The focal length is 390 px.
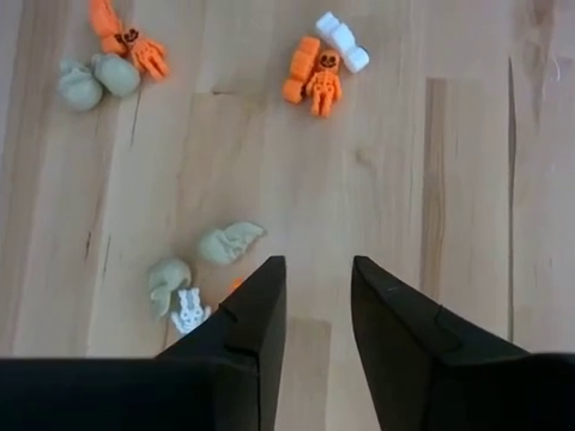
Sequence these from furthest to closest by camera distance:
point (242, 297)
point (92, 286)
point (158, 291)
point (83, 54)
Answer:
1. point (83, 54)
2. point (92, 286)
3. point (158, 291)
4. point (242, 297)

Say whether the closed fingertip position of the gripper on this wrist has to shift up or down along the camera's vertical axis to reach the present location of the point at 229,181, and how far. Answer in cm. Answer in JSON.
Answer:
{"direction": "up", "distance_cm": 3.7}

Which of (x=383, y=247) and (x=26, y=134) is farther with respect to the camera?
(x=26, y=134)

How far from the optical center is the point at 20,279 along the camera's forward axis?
22.5cm

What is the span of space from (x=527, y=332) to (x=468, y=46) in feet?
0.50

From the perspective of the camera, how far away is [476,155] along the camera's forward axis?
205mm

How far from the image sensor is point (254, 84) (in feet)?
0.74

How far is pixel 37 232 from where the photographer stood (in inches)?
8.95

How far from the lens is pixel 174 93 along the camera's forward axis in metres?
0.23

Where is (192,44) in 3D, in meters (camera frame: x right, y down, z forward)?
(-0.057, -0.102, 0.232)

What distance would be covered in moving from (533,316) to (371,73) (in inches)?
5.96

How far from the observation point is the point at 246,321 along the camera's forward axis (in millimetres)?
70

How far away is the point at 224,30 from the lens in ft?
0.76

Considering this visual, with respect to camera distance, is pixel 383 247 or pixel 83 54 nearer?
pixel 383 247

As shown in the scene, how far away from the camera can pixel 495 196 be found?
0.20 metres

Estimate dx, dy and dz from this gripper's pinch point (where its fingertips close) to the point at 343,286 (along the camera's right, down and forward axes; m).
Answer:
(0.018, 0.019, 0.095)

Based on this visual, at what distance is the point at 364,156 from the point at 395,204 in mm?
31

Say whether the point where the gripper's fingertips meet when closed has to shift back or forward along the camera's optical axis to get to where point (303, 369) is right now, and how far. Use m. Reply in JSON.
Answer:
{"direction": "forward", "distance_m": 0.092}

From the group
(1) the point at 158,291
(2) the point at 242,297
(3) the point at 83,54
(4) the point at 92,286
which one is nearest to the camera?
(2) the point at 242,297

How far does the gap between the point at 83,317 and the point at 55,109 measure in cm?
12.6

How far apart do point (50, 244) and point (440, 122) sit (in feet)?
0.75

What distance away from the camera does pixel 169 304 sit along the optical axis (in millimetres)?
199

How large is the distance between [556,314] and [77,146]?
0.905 ft

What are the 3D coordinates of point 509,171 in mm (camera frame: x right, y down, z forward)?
(116, -23, 202)

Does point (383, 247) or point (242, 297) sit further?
point (383, 247)

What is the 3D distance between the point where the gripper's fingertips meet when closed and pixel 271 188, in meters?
0.11

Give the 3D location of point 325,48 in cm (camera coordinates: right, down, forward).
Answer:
(2.1, -9.3, 21.7)
